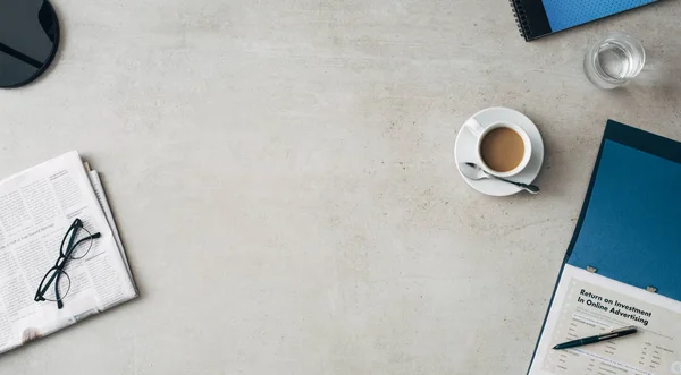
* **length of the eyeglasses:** 0.13m.
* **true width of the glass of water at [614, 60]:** 0.08m.
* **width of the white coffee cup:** 0.08m.
